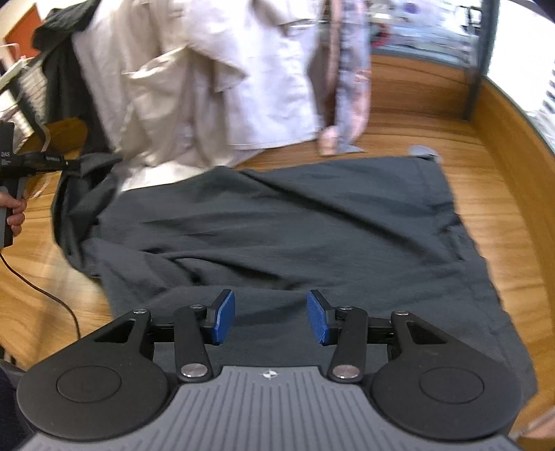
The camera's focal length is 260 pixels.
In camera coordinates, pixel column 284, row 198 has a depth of 33.1 cm.
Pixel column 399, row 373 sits 5.1 cm from the camera.
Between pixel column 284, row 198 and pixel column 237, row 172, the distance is 7.5 cm.
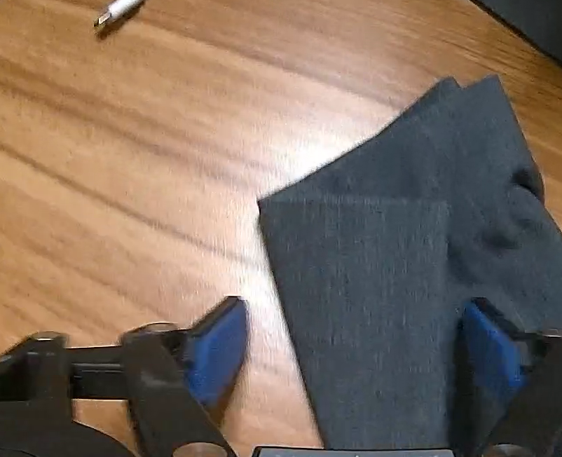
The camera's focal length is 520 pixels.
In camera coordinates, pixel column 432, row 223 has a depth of 14.7 cm.
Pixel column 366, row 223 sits 15.1 cm from the camera.
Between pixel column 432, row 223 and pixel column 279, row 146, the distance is 6.8 cm.
